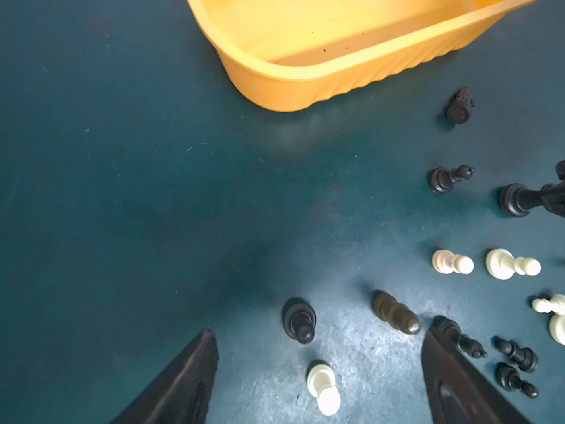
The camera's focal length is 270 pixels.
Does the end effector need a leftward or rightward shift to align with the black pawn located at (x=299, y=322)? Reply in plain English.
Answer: In this image, the black pawn located at (x=299, y=322) sits on the gripper's left.
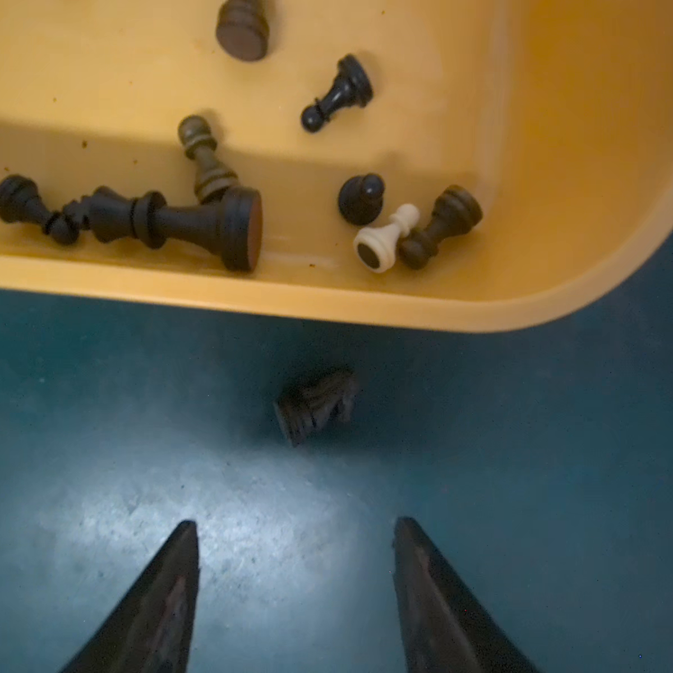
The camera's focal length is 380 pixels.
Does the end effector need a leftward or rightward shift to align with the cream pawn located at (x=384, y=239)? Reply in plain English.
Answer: In this image, the cream pawn located at (x=384, y=239) sits on the gripper's right.
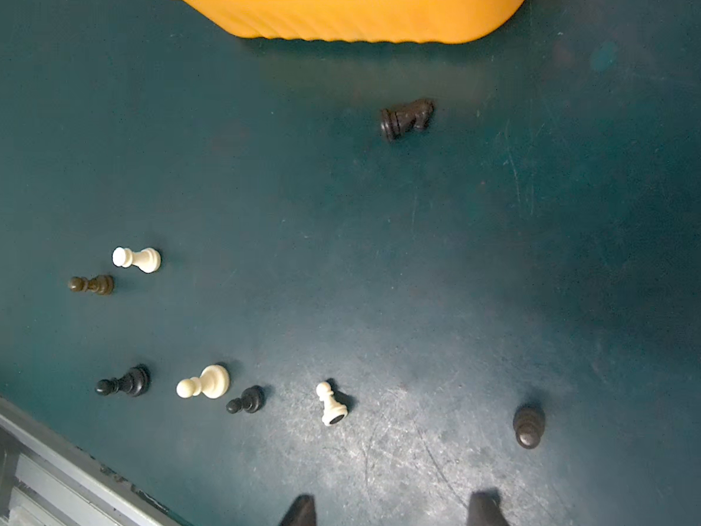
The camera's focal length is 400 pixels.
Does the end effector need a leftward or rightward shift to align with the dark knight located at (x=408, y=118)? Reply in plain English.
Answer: In this image, the dark knight located at (x=408, y=118) sits on the gripper's right.
